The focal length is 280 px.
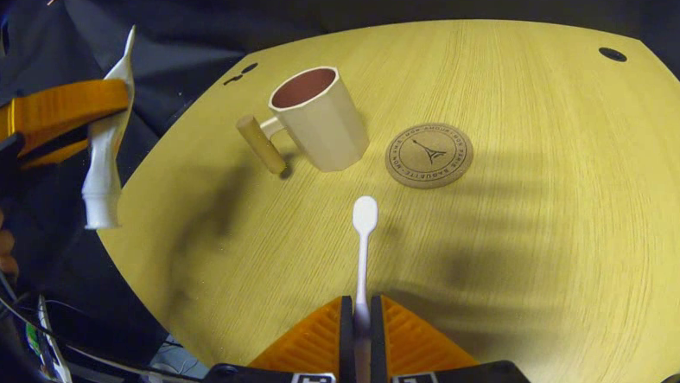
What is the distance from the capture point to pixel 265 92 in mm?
533

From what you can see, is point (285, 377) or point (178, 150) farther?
point (178, 150)

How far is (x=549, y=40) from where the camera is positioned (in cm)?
30.8

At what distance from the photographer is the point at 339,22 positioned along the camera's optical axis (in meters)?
0.557

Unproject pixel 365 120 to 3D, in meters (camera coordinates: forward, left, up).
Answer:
(0.347, -0.032, 0.104)

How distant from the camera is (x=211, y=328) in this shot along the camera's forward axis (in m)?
0.234

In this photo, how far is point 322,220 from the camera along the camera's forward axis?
0.271m

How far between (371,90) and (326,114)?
6.97 inches

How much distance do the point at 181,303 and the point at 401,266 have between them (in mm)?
268

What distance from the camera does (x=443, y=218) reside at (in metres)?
0.219

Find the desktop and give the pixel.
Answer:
(530, 226)

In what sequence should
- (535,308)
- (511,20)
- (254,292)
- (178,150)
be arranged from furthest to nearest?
(178,150)
(511,20)
(254,292)
(535,308)

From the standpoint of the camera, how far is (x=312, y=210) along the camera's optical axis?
0.285 metres

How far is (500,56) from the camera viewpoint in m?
0.327

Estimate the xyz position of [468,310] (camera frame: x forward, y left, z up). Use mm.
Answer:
(164, -89, -96)

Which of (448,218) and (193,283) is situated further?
(193,283)

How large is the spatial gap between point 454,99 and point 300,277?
0.288m

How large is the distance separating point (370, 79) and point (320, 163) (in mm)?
215
